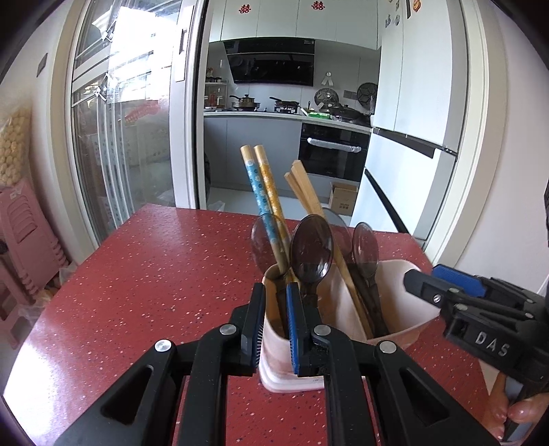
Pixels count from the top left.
**How do the spot at pixel (199,78) and the spot at pixel (372,188) compare, which is closer to the camera?**
The spot at pixel (199,78)

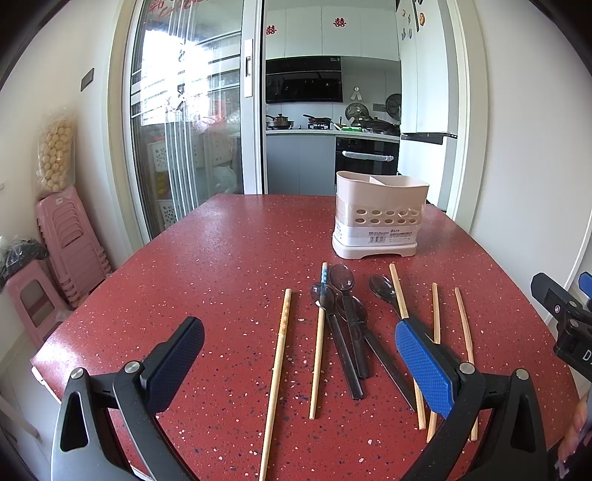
**How do the spot at pixel (404,92) and the spot at pixel (168,345) compare, which is closer to the camera?**
The spot at pixel (168,345)

